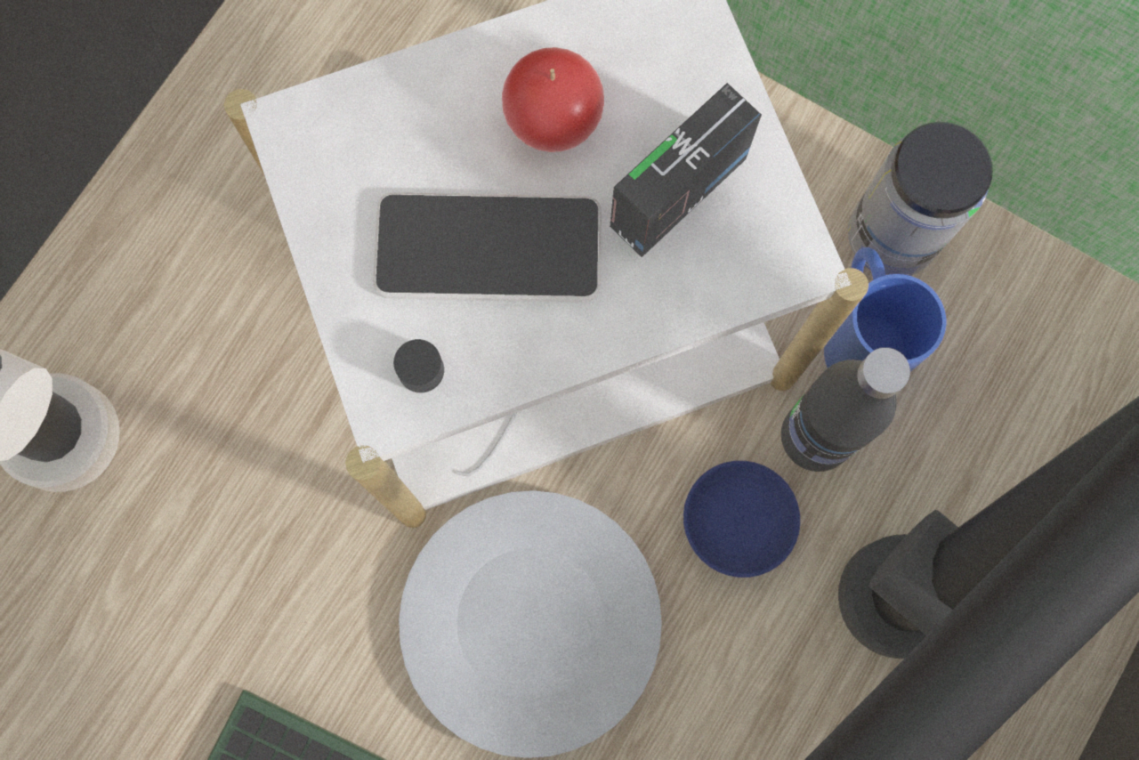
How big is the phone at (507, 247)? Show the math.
True size ~ 14.0 cm
Edges: (374, 245), (599, 249)
Apparent size = sqrt((599 - 374)**2 + (249 - 245)**2) = 225 px
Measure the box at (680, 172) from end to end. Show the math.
True size ~ 11.2 cm
Edges: (616, 233), (751, 105)
Apparent size = sqrt((751 - 616)**2 + (233 - 105)**2) = 186 px
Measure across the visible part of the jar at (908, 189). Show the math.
True size ~ 7.5 cm
Edges: (878, 170), (963, 225)
Apparent size = sqrt((963 - 878)**2 + (225 - 170)**2) = 101 px
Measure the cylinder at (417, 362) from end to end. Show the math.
True size ~ 3.3 cm
Edges: (407, 341), (431, 390)
Apparent size = sqrt((431 - 407)**2 + (390 - 341)**2) = 55 px
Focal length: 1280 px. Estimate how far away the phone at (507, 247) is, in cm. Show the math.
Distance from the camera = focal length * true size / apparent size = 1280 * 14.0 / 225 = 79.6 cm
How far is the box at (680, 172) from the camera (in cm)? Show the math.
Distance from the camera = focal length * true size / apparent size = 1280 * 11.2 / 186 = 77.1 cm
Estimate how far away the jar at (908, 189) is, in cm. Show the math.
Distance from the camera = focal length * true size / apparent size = 1280 * 7.5 / 101 = 95.0 cm
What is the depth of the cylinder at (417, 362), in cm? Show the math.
Distance from the camera = focal length * true size / apparent size = 1280 * 3.3 / 55 = 76.8 cm
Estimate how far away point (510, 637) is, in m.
1.00
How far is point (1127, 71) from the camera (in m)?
1.27
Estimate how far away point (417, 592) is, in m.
1.00
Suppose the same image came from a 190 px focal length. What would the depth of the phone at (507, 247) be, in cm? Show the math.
Distance from the camera = focal length * true size / apparent size = 190 * 14.0 / 225 = 11.8 cm
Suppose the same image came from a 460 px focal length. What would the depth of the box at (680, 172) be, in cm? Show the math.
Distance from the camera = focal length * true size / apparent size = 460 * 11.2 / 186 = 27.7 cm
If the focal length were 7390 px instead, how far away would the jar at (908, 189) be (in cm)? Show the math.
Distance from the camera = focal length * true size / apparent size = 7390 * 7.5 / 101 = 548.8 cm
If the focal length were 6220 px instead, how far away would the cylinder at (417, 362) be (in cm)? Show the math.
Distance from the camera = focal length * true size / apparent size = 6220 * 3.3 / 55 = 373.2 cm
